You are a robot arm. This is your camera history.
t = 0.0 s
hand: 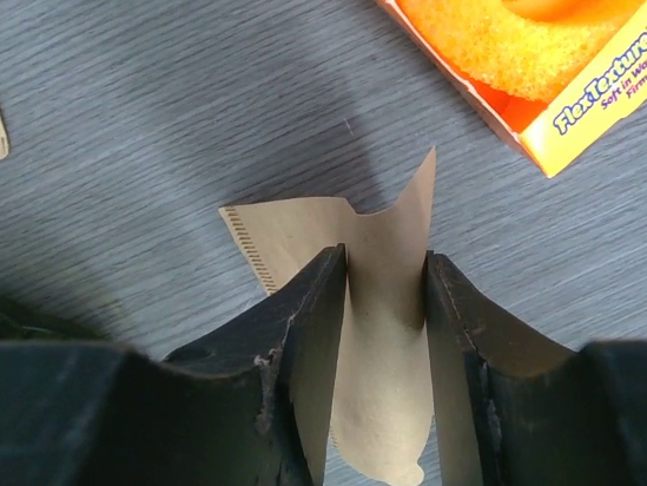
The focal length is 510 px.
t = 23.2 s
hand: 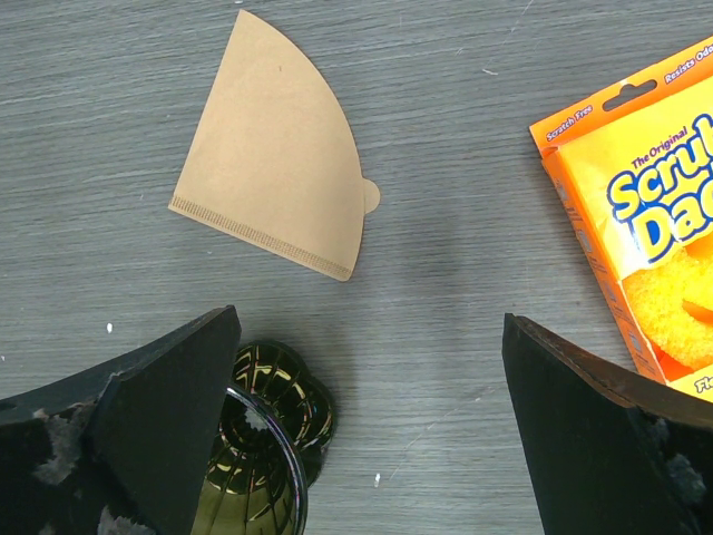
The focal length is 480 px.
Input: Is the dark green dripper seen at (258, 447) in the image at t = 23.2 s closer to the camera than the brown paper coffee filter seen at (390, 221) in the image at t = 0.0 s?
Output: No
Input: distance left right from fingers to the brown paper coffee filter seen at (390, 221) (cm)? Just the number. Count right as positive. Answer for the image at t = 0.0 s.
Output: 0.3
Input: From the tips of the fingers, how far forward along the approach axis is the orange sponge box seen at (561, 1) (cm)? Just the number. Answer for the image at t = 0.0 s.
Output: 4.2
